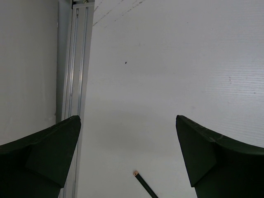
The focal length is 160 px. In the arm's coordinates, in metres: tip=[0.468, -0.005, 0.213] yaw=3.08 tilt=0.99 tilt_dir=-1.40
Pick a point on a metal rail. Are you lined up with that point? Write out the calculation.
Metal rail: at (76, 62)
Going straight down, the gripper lands at: (161, 114)
Error right in the image: about -0.221 m
Error up in the image: about 0.135 m
Image right, in the arm's axes = (cos(yaw), sin(yaw)) = (cos(3.08), sin(3.08)) = (-0.998, 0.062)
Image up, in the arm's axes = (-sin(yaw), cos(yaw)) = (-0.062, -0.998)
Move = error right * image right + error up * image up = -0.221 * (-0.998, 0.062) + 0.135 * (-0.062, -0.998) = (0.212, -0.148) m
New position = tip + move = (0.468, -0.005) + (0.212, -0.148) = (0.680, -0.153) m
Length of the move = sqrt(0.212^2 + (-0.148)^2) = 0.259 m
Lined up (within 0.02 m)? 0.259 >= 0.02, so no
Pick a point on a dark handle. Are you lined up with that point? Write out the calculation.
Dark handle: at (144, 186)
Going straight down, the gripper lands at: (161, 114)
Error right in the image: about -0.039 m
Error up in the image: about -0.154 m
Image right, in the arm's axes = (cos(yaw), sin(yaw)) = (cos(3.08), sin(3.08)) = (-0.998, 0.062)
Image up, in the arm's axes = (-sin(yaw), cos(yaw)) = (-0.062, -0.998)
Move = error right * image right + error up * image up = -0.039 * (-0.998, 0.062) + (-0.154) * (-0.062, -0.998) = (0.048, 0.151) m
New position = tip + move = (0.468, -0.005) + (0.048, 0.151) = (0.516, 0.146) m
Length of the move = sqrt(0.048^2 + 0.151^2) = 0.158 m
Lined up (within 0.02 m)? 0.158 >= 0.02, so no
